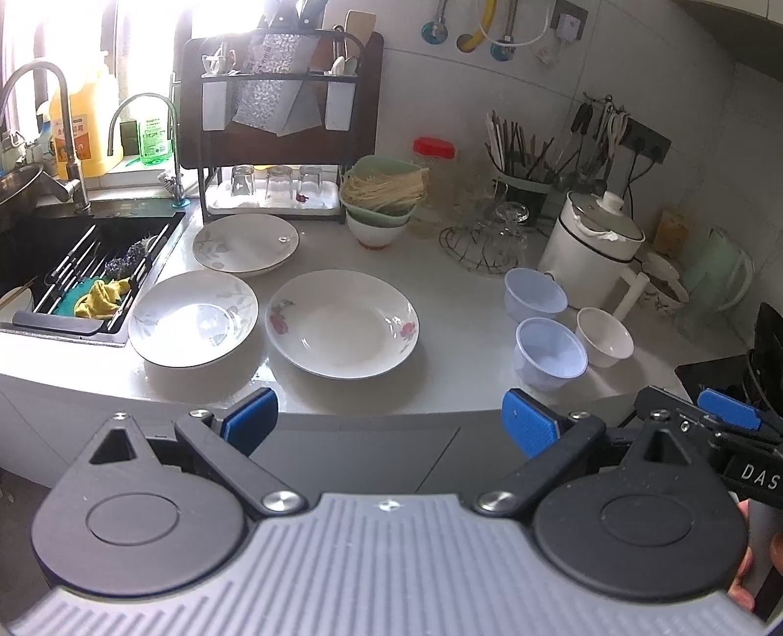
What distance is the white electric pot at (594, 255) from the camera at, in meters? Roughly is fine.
0.57 meters
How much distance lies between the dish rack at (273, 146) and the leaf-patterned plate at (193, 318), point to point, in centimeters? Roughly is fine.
37 centimeters
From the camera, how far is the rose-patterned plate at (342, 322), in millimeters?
515 millimeters
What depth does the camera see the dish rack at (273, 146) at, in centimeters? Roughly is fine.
64 centimeters
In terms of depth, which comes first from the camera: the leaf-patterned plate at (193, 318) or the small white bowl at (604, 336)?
the leaf-patterned plate
